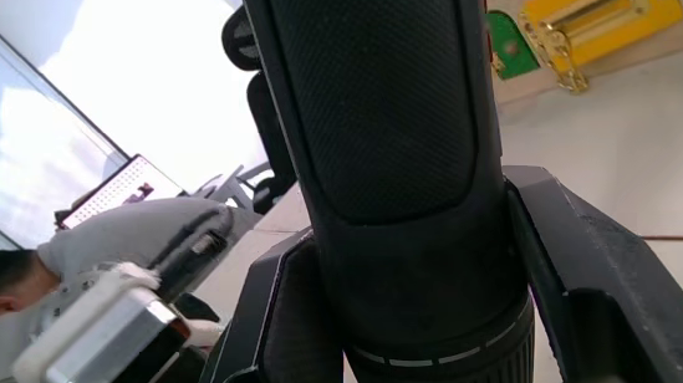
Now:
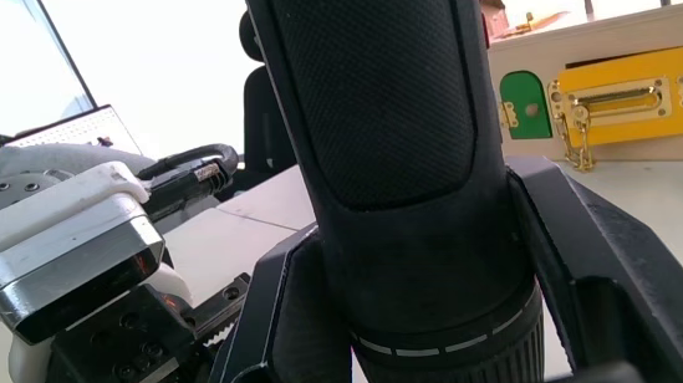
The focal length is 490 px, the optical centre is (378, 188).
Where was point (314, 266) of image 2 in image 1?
on the gripper
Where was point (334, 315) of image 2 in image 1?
on the gripper
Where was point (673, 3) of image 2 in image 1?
out of view
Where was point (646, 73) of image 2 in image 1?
out of view
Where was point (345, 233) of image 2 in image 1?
on the gripper
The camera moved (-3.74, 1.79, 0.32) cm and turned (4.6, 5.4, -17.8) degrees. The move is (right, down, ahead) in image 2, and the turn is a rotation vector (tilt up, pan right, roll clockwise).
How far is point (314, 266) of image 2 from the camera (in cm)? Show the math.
In image 1: it moves with the camera, so can't triangulate
Estimated depth ≈ 8.3 cm
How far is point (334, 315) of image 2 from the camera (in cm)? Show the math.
In image 1: it moves with the camera, so can't triangulate
Estimated depth ≈ 8.2 cm
